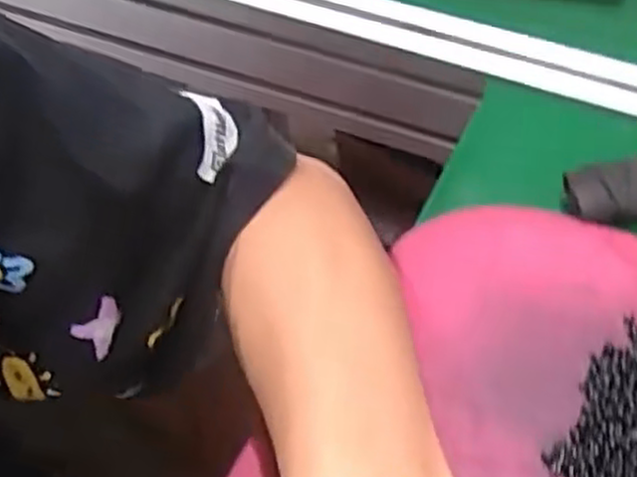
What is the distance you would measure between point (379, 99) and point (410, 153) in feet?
0.13

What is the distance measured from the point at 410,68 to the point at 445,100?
2.9 centimetres

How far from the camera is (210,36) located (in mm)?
514

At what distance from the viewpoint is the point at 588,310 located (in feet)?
1.01

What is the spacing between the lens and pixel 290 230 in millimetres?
303

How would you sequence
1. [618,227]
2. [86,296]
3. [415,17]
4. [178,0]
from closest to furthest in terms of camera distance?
1. [86,296]
2. [618,227]
3. [415,17]
4. [178,0]

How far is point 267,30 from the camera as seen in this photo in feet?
1.59

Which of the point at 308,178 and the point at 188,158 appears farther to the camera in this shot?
the point at 308,178

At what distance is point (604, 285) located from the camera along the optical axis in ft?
1.03

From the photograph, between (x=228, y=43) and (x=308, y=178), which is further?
(x=228, y=43)

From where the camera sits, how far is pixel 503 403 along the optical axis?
0.28 meters

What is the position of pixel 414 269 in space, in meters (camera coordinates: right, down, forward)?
(0.043, 0.014, 0.330)

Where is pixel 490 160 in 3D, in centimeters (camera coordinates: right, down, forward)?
(9.2, -4.2, 39.5)

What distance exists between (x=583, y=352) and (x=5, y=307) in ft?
0.74

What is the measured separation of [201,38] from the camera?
519 mm

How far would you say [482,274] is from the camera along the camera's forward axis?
0.33 m

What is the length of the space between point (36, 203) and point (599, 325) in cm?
21.8

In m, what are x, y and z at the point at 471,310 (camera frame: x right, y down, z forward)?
(0.065, 0.031, 0.315)

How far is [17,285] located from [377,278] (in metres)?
0.13

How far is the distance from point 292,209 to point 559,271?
0.12 meters

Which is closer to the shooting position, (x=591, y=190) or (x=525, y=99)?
(x=591, y=190)

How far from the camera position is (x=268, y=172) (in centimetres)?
31.5

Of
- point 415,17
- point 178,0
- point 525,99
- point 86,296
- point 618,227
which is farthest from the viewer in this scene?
point 178,0
